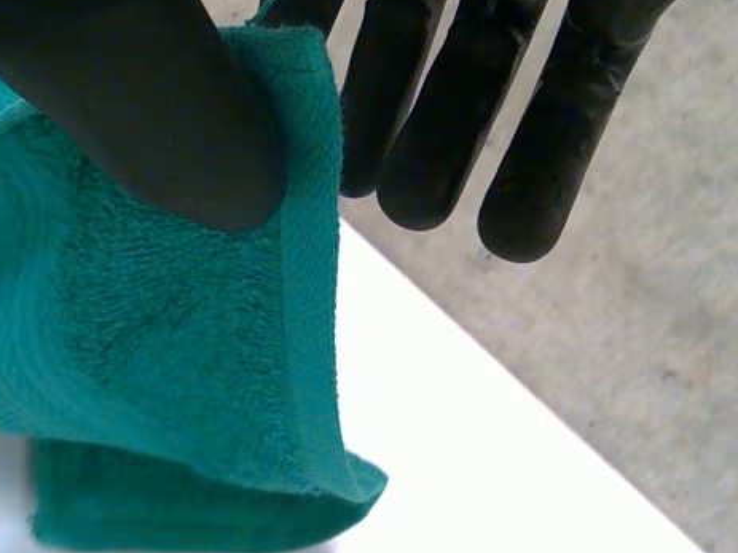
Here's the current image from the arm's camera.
range to the surface at x=663, y=306: 0.610 m
straight-line distance the surface at x=663, y=306 to the surface at x=440, y=147: 0.553 m
the surface at x=440, y=147 z-depth: 0.126 m
depth to the surface at x=601, y=67: 0.118 m
depth of the surface at x=542, y=539: 0.460 m
the surface at x=601, y=67 to the surface at x=563, y=233 straight line: 0.536 m
the surface at x=563, y=233 z-depth: 0.634 m
